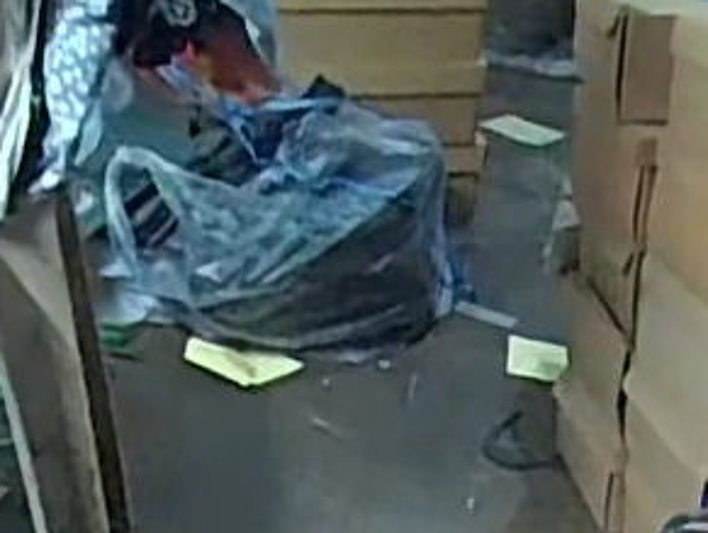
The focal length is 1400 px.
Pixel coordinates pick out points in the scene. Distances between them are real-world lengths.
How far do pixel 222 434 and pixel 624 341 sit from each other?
0.413 meters

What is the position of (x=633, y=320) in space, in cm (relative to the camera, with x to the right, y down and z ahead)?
(24.6, 4.7, 123.1)

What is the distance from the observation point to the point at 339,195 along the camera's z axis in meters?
1.587

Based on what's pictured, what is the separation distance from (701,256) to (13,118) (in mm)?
535

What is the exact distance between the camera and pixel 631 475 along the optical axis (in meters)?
1.216

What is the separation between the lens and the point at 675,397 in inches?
45.38

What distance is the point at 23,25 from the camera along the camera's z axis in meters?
0.911

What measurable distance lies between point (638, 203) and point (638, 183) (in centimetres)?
2.0

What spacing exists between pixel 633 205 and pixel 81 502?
535 mm

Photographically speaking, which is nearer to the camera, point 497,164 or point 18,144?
point 18,144

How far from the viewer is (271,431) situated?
1426 millimetres

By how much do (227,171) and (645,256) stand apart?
0.593 meters

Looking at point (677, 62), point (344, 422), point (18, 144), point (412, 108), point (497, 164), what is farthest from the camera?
point (497, 164)

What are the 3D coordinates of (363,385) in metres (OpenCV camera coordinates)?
(0.011, 0.133, 1.570)

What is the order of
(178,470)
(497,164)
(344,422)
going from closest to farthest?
(178,470)
(344,422)
(497,164)

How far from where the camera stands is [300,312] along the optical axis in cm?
158.0

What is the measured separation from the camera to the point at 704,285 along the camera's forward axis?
1.103 metres

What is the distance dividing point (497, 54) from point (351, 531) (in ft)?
4.932

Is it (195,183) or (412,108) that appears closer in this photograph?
(195,183)

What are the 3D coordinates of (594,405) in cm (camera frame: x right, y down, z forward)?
(23.0, 13.2, 134.1)

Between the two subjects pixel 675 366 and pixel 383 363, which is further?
pixel 383 363

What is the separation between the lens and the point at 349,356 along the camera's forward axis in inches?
63.41

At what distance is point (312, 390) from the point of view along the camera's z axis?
5.011ft
